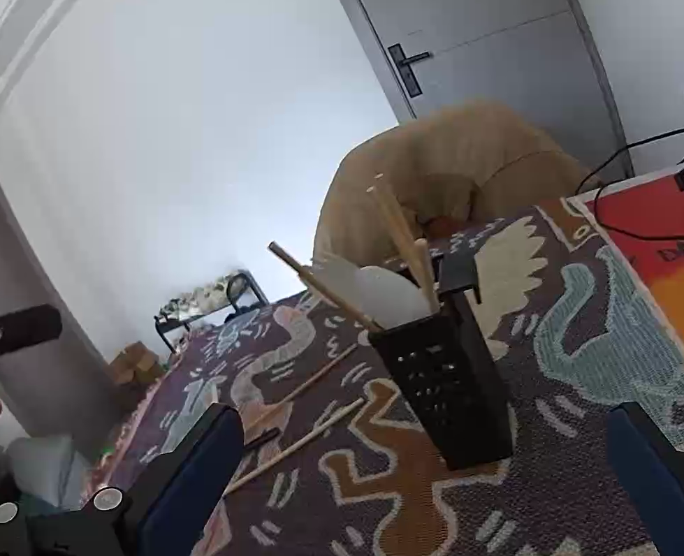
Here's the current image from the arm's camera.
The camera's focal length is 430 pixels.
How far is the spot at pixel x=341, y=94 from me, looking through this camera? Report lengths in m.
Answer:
Close to 1.695 m.
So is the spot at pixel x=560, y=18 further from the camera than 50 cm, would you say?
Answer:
yes
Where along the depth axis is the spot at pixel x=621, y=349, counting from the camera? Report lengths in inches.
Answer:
I'd say 10.4 in.
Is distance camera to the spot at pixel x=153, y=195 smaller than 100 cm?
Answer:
no
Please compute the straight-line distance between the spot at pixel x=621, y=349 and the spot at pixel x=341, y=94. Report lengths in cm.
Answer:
Estimated: 166.4 cm.
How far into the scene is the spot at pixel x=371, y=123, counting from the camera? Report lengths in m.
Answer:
Maybe 1.727 m.
